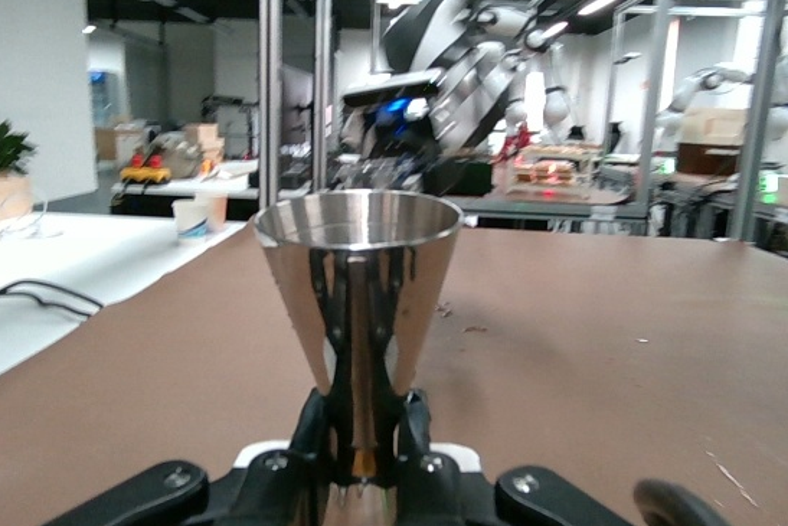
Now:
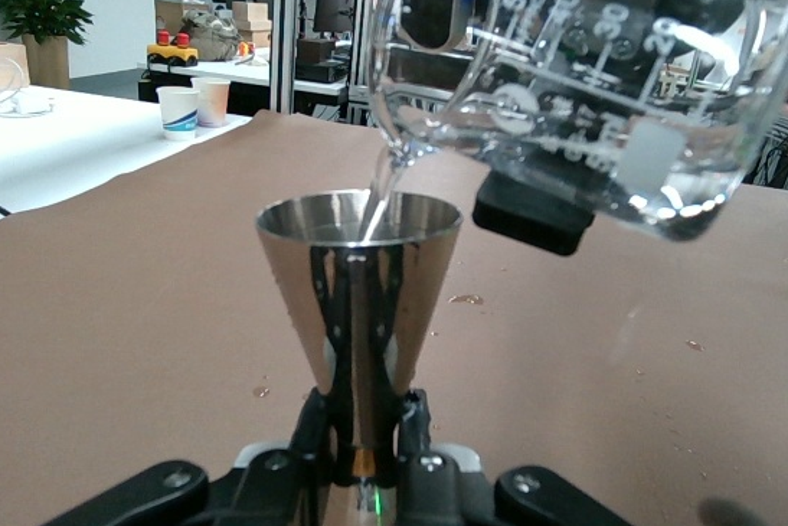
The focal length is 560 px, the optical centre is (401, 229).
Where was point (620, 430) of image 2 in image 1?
[606, 388]
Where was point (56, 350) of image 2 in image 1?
[204, 384]
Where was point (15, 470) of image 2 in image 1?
[226, 444]
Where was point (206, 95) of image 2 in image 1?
[211, 206]
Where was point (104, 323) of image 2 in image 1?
[226, 366]
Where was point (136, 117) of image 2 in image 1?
[144, 230]
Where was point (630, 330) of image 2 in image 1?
[597, 335]
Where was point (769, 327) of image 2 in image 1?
[692, 325]
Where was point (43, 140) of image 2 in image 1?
[80, 254]
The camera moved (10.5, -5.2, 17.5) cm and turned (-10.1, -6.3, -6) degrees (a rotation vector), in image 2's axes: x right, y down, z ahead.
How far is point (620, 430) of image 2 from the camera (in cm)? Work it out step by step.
Same point in image 1: (606, 388)
Lens distortion: small
Corrected for the turn = (606, 388) rotated by (10.1, 6.3, 6) degrees = (657, 314)
Shift in y = 314 − 430 = -116 px
Pixels from centre = 314 − 229 = 85 px
Depth = (focal length × move down − pixels from centre × move ahead) ÷ shift = (560 × (-5.2) − 85 × 17.5) ÷ (-116) = (-2912 − 1487.5) ÷ (-116) = -4399.5 ÷ (-116) = 37.9 cm
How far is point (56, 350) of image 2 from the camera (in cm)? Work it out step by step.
Same point in image 1: (204, 384)
Lens distortion: small
Corrected for the turn = (204, 384) rotated by (10.1, 6.3, 6) degrees = (266, 262)
Shift in x = 266 − 56 = 210 px
Pixels from centre = 266 − 401 = -135 px
Depth = (focal length × move right − pixels from centre × move ahead) ÷ shift = (560 × 10.5 − (-135) × 17.5) ÷ 210 = (5880 − (-2362.5)) ÷ 210 = 8242.5 ÷ 210 = 39.2 cm
